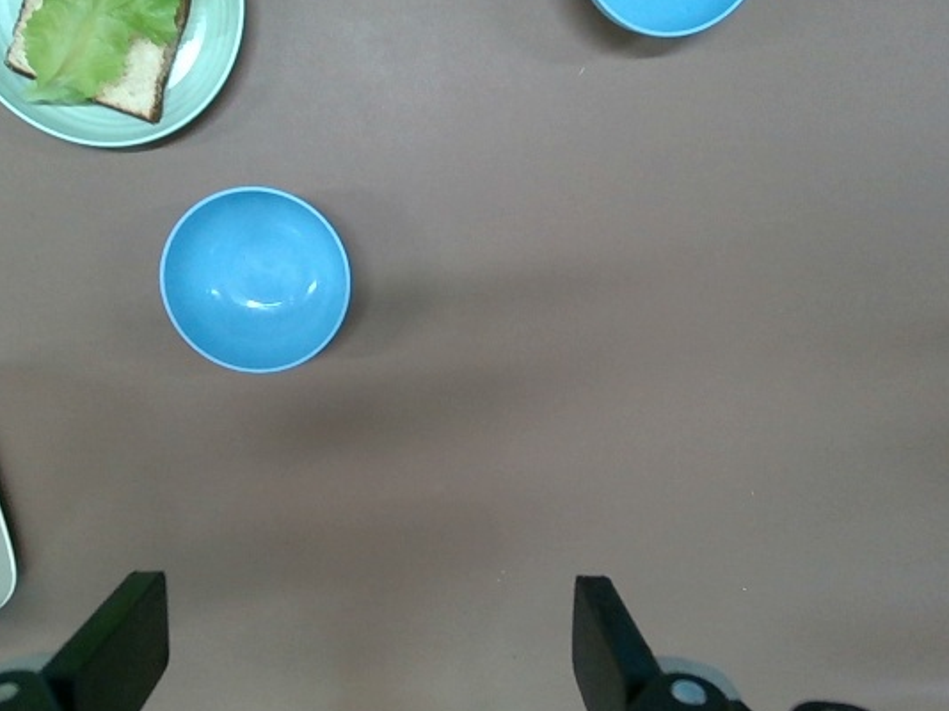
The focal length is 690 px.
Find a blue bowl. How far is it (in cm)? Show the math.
Location: (253, 263)
Edge pixels: (160, 279), (349, 279)
Size in the image = 349 - 160 = 189 px
Physical size ~ 13.2 cm
Distance = focal length * physical size / size in the image = 690 * 13.2 / 189 = 48.2 cm
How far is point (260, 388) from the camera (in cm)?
56.1
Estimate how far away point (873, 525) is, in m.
0.630
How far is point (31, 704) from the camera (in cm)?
10.1
